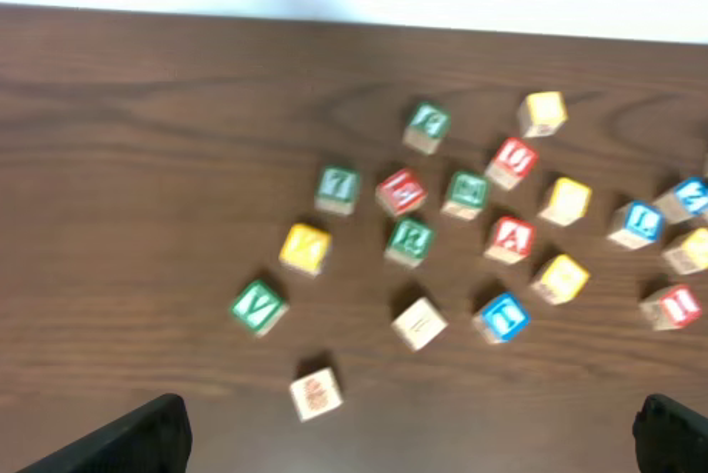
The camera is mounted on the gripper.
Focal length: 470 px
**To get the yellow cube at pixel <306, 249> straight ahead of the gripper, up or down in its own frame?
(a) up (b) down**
(b) down

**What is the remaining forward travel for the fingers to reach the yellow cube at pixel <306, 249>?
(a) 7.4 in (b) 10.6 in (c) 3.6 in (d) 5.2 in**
(b) 10.6 in

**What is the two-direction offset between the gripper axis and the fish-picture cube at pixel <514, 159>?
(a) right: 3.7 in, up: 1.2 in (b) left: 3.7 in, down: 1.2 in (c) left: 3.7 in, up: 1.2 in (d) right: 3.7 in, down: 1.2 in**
(d) right: 3.7 in, down: 1.2 in

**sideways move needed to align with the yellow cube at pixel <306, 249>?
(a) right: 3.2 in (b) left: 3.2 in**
(b) left: 3.2 in

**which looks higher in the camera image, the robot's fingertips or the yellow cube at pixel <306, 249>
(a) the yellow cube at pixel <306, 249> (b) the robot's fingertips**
(a) the yellow cube at pixel <306, 249>

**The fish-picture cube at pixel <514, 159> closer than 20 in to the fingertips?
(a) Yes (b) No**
(a) Yes

